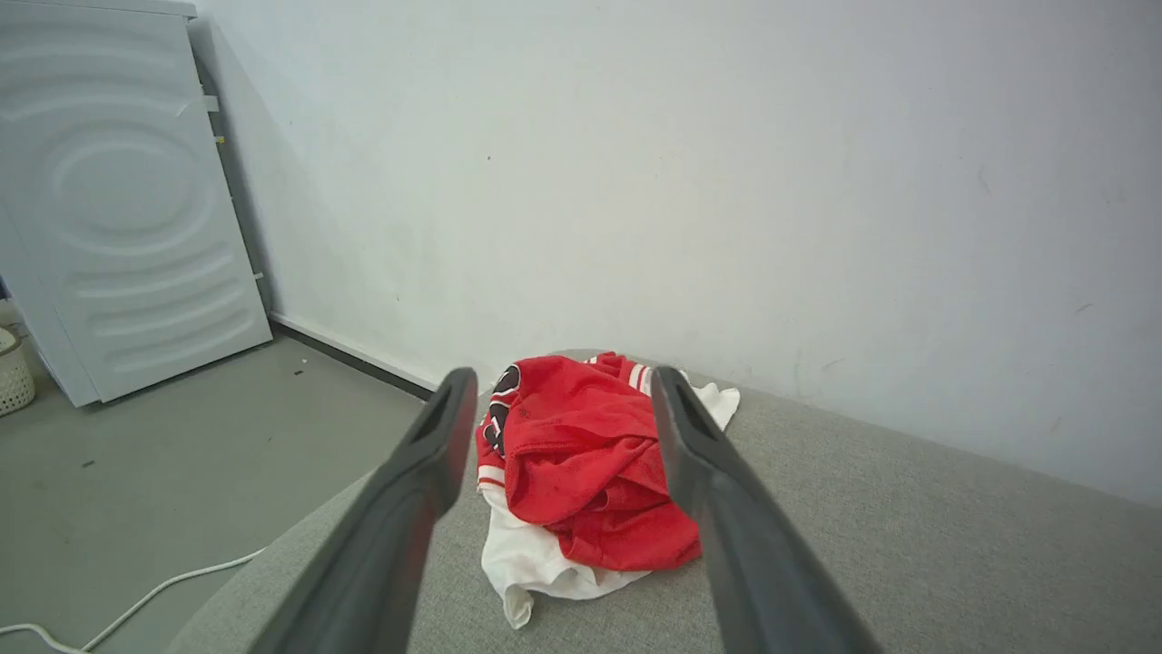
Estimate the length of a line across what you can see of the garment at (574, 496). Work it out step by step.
Actual size: about 19.4 cm
Edge pixels: (537, 357), (602, 596)
Size in the image = sqrt((602 - 537)^2 + (596 - 357)^2) = 248 px
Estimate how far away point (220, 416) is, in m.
1.151
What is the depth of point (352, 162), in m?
0.977
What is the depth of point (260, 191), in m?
1.281
